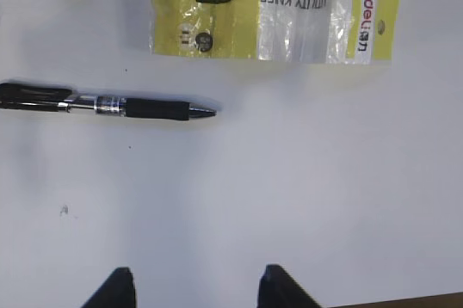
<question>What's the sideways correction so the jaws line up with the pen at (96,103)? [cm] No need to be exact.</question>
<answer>6 cm left</answer>
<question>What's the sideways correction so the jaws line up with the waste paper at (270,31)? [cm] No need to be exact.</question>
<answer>4 cm right</answer>
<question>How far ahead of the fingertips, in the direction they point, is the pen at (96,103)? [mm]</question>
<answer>156 mm</answer>
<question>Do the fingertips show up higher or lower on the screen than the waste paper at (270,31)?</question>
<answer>lower</answer>
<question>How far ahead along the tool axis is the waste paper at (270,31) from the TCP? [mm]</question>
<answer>144 mm</answer>
